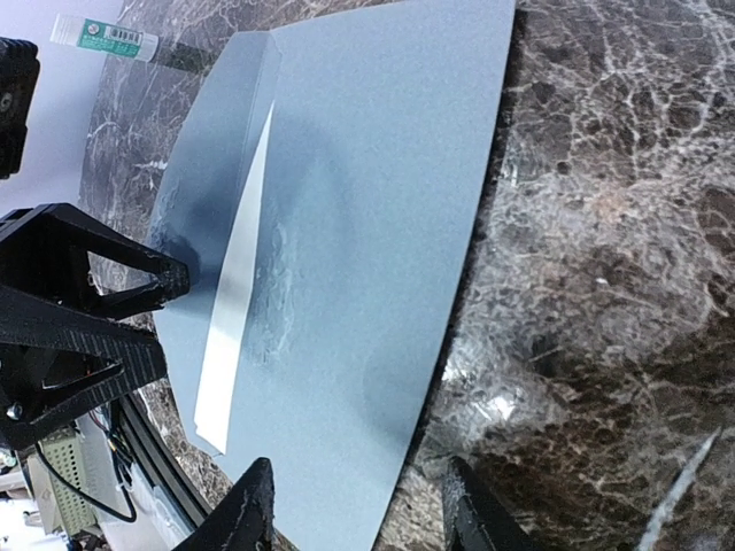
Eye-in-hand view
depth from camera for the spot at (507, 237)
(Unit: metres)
0.092 metres.

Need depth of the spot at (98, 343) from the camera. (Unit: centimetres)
10.4 centimetres.

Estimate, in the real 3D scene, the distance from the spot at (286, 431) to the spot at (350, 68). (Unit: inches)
5.4 inches.

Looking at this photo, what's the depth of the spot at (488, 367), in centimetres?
9.6 centimetres.

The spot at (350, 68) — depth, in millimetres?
122 millimetres.

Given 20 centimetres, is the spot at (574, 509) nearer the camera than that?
Yep.

